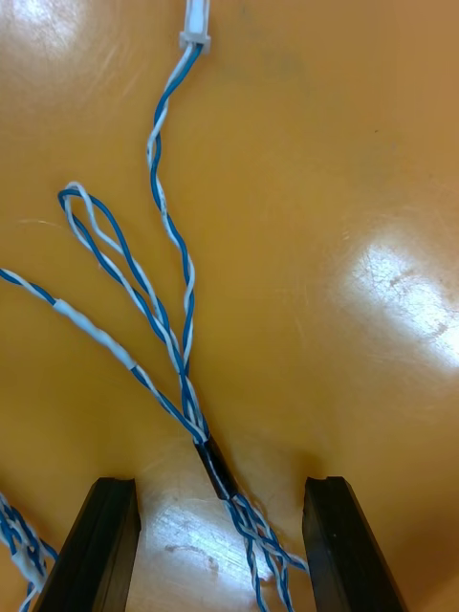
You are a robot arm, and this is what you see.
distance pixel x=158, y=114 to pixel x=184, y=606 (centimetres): 14
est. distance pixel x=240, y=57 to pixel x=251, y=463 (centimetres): 10
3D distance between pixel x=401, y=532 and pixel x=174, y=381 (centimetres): 8
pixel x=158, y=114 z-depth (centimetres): 8
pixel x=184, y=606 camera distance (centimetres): 11
